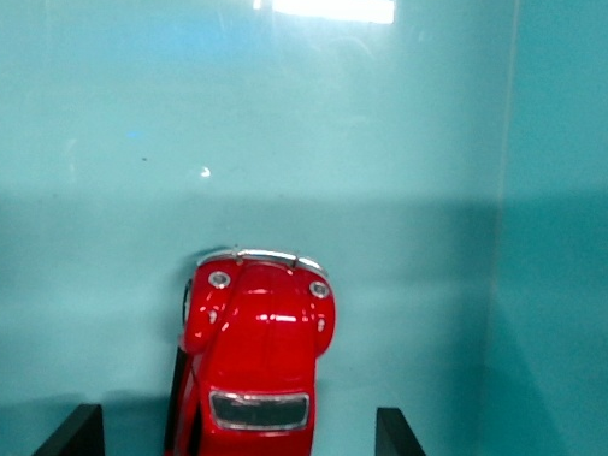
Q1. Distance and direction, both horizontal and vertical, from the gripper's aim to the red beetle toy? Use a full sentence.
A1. For the TCP to aim directly at the red beetle toy, the required in-plane correction is 0.2 inches to the right and 0.9 inches up.

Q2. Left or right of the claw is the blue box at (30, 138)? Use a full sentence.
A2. With the gripper as reference, the blue box sits to the left.

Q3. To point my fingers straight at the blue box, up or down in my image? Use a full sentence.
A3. As shown by the wrist cam, the gripper reaches the blue box in aim by moving up.

